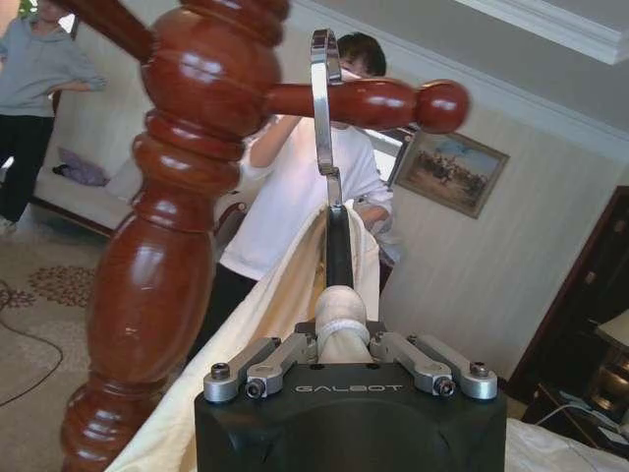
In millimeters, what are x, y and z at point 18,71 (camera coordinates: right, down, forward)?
(-1917, -1096, 2472)

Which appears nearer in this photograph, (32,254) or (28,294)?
(28,294)

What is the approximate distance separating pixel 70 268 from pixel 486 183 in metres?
3.33

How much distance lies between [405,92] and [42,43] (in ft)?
10.29

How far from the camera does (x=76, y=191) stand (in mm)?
2984

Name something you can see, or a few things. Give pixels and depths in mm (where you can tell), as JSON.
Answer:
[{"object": "clothes hanger", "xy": [339, 241]}, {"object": "dark-red wooden post", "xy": [162, 256], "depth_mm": 254}]

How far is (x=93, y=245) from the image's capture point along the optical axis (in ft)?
10.34

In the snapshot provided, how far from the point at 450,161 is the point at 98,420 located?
11.269ft

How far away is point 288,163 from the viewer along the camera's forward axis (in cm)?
131.3

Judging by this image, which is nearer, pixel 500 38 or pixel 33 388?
pixel 33 388

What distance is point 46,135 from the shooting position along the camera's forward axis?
105.42 inches

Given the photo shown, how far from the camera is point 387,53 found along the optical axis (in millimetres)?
3212

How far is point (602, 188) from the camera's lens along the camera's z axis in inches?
130.13

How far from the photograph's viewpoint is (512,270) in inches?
137.40

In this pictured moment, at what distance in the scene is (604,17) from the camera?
6.861 ft

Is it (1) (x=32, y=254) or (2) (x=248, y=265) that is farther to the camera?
(1) (x=32, y=254)

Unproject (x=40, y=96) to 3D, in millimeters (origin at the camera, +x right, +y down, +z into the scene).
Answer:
(-1838, -966, 2561)

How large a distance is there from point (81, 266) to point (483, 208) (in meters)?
3.25
